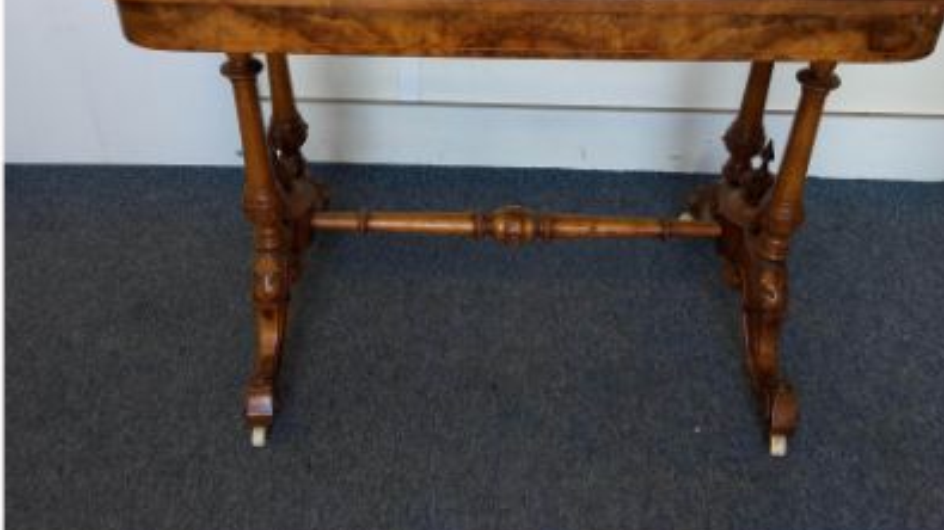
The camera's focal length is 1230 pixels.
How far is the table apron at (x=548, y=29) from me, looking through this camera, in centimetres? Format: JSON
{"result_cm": 127.6}
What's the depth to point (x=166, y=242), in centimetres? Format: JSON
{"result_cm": 189.7}
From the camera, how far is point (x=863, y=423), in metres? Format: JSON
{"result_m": 1.622}
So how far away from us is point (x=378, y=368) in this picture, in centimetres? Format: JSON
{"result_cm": 167.9}
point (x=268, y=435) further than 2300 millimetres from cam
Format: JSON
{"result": false}
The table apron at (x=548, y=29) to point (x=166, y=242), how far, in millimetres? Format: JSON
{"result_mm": 889}
